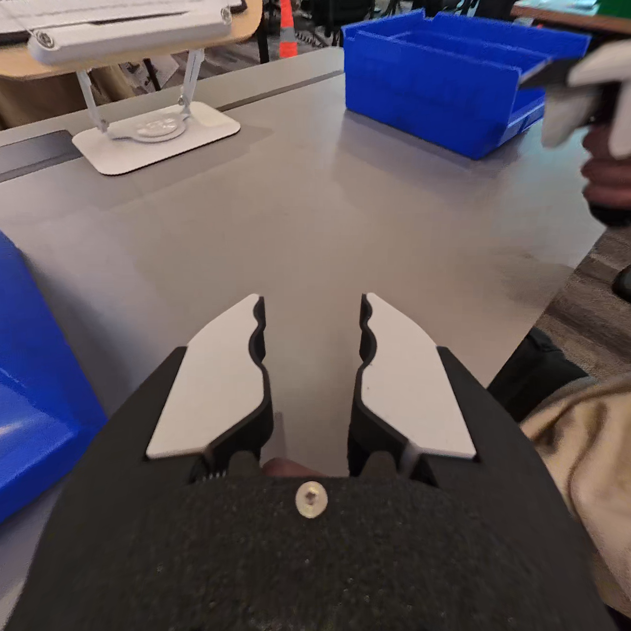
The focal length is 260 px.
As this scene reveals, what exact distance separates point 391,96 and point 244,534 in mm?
542

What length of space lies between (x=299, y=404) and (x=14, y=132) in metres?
0.656

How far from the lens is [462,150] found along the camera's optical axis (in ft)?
1.260

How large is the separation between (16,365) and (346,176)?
1.198ft

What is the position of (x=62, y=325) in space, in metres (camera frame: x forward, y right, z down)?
(0.230, -0.219, 0.009)

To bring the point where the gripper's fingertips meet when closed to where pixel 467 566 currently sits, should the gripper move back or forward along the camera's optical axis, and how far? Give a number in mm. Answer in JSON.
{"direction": "back", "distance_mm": 102}

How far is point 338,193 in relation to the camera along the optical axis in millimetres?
339

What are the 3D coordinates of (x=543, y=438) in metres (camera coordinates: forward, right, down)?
(0.284, 0.245, 0.133)

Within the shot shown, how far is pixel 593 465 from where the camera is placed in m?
0.234

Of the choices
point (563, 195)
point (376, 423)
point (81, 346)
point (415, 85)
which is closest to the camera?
point (376, 423)

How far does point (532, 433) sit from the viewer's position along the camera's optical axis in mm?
285

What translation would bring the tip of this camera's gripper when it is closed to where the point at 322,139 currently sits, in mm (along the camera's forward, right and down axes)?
(279, 12, -271)

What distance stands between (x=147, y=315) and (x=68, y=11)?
303mm

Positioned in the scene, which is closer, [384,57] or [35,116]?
[384,57]

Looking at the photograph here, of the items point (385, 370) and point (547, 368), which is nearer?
point (385, 370)

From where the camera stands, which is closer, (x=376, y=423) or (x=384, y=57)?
(x=376, y=423)

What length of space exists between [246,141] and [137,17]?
0.541ft

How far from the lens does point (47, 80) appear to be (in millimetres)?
1153

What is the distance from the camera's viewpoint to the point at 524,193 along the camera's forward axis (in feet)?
1.104

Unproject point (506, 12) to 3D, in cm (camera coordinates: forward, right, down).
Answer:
(147.4, 106.2, -168.8)

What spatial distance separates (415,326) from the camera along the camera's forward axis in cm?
10.2

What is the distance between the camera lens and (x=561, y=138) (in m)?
0.227

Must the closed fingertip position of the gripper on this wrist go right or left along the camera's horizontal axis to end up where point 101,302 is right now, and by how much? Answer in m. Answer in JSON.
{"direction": "left", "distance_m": 0.196}

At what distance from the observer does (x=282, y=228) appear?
30.1 cm

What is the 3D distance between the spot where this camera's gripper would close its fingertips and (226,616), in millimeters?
119

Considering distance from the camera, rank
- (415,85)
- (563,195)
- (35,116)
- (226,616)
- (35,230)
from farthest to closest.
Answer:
(35,116), (415,85), (563,195), (35,230), (226,616)

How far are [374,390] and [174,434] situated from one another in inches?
2.07
